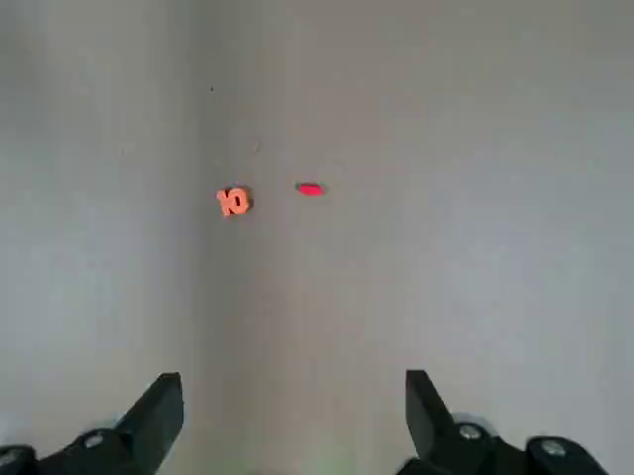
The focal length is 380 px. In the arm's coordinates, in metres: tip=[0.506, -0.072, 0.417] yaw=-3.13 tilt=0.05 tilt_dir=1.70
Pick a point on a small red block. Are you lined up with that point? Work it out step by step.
Small red block: pixel (307, 188)
Spot straight below the gripper: (311, 229)
Gap right in the image ≈ -0.005 m
Gap up in the image ≈ 0.059 m
Image right, in the arm's axes = (cos(yaw), sin(yaw)) = (cos(-3.13), sin(-3.13)) = (-1.000, -0.012)
Image up, in the arm's axes = (-sin(yaw), cos(yaw)) = (0.012, -1.000)
Move = gap right × image right + gap up × image up = -0.005 × (-1.000, -0.012) + 0.059 × (0.012, -1.000) = (0.006, -0.059) m
New position = tip + move = (0.506, -0.072) + (0.006, -0.059) = (0.512, -0.131) m
Length of the move = √(0.006² + (-0.059)²) = 0.059 m
Lined up (within 0.02 m)? 0.059 ≥ 0.02, so no
